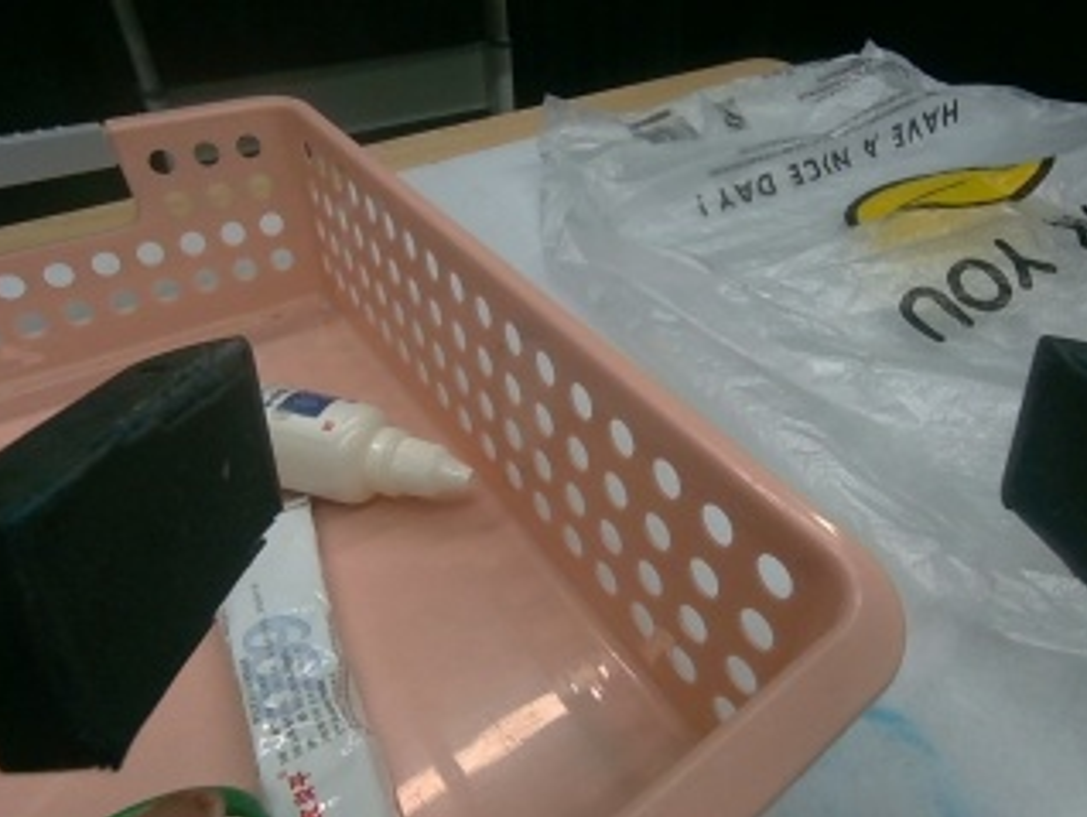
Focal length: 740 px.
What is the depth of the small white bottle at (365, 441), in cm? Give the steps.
Actual size ≈ 2.8 cm
Edge pixels: (352, 500), (373, 407)
Size in the image = √((373 - 352)² + (500 - 407)²) = 95 px
Distance from the camera = focal length · actual size / size in the image = 740 · 2.8 / 95 = 21.8 cm
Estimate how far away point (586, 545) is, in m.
0.19
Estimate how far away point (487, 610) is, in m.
0.20
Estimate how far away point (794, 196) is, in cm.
41.0
